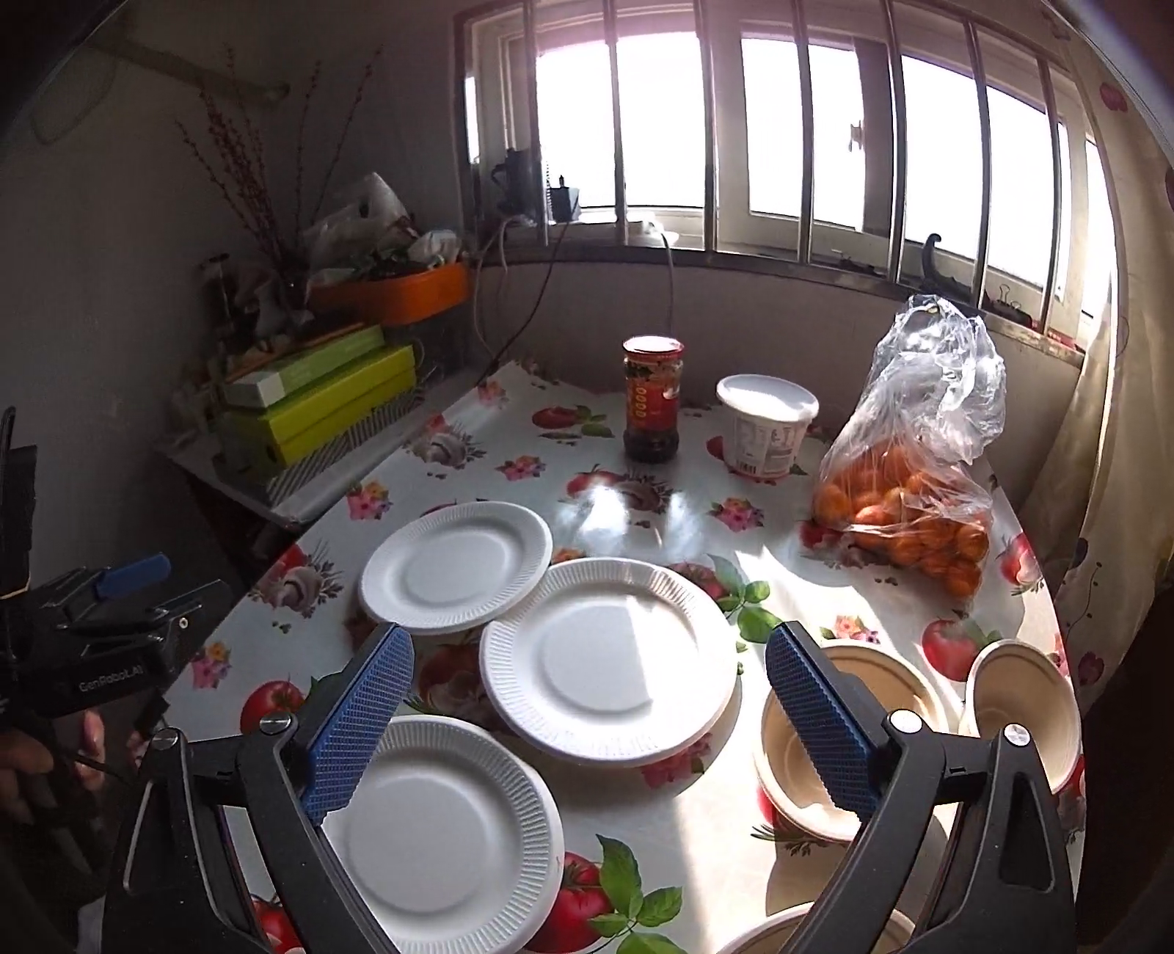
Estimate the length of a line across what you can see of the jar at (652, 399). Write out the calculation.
Real size ≈ 6.0 cm
Edge pixels: (626, 399), (679, 399)
Size in the image = 679 - 626 = 53 px
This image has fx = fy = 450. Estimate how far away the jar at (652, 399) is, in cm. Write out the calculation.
Depth = focal length · real size / size in the image = 450 · 6.0 / 53 = 50.9 cm
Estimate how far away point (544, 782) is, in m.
0.237
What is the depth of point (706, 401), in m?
0.664
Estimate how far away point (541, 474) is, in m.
0.514
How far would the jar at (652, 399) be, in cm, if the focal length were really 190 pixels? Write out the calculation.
Depth = focal length · real size / size in the image = 190 · 6.0 / 53 = 21.5 cm
